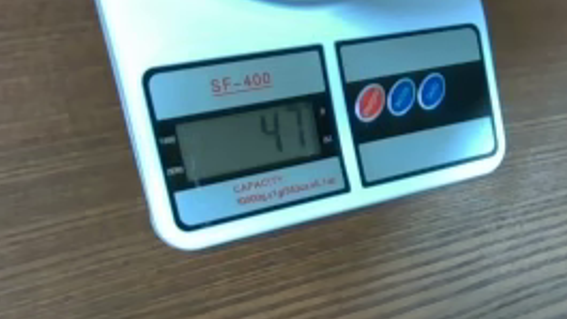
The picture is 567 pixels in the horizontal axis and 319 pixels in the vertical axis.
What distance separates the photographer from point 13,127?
9.53 inches

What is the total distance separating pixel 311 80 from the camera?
10.24 inches

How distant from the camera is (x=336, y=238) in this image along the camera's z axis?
0.897 feet

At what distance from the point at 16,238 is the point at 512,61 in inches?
8.76

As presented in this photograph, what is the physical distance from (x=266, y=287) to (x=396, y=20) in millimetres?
115

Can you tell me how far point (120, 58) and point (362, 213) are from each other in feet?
0.36

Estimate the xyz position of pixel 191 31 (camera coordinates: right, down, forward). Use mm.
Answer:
(-30, -42, 245)

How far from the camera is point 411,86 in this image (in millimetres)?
276

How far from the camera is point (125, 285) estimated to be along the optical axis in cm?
24.4

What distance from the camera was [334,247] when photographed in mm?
272

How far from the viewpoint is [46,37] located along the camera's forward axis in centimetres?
25.1

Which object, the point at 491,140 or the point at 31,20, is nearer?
the point at 31,20

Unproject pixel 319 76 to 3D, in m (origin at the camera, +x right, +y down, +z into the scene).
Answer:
(0.014, -0.030, 0.261)

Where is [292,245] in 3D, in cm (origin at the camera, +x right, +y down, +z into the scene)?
(0.4, 3.3, 26.7)

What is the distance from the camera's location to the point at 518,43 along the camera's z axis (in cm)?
32.3

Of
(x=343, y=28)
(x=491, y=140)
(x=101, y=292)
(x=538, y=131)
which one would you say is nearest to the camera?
(x=101, y=292)

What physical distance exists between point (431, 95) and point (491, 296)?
0.09 meters

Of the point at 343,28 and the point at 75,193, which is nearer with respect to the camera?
the point at 75,193

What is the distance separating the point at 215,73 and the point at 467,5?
112 mm

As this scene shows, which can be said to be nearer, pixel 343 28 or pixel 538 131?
pixel 343 28

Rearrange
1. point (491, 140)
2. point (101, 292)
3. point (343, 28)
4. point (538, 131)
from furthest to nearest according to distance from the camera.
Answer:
point (538, 131) → point (491, 140) → point (343, 28) → point (101, 292)

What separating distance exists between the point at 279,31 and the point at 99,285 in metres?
0.11

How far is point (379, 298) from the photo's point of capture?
275 mm
